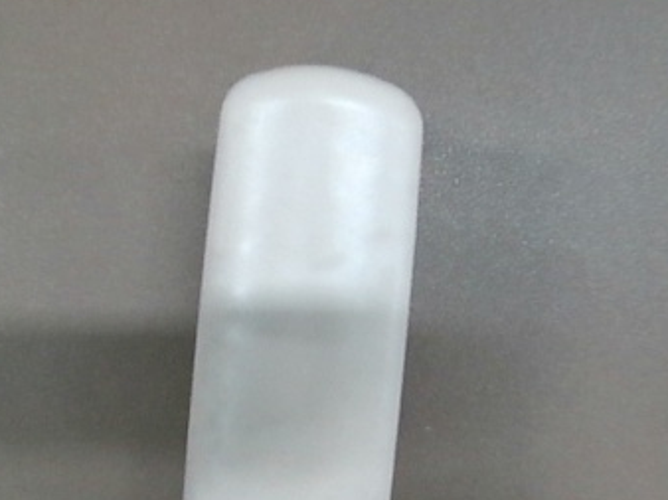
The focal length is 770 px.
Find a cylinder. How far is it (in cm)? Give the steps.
Location: (317, 166)
Edges: (192, 408), (395, 426)
Span in the image = sqrt((395 - 192)**2 + (426 - 408)**2) = 204 px
Real span ~ 3.7 cm
Depth = focal length * real span / span in the image = 770 * 3.7 / 204 = 14.0 cm
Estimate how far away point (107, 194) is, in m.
0.187
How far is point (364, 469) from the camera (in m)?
0.138
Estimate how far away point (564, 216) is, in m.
0.186
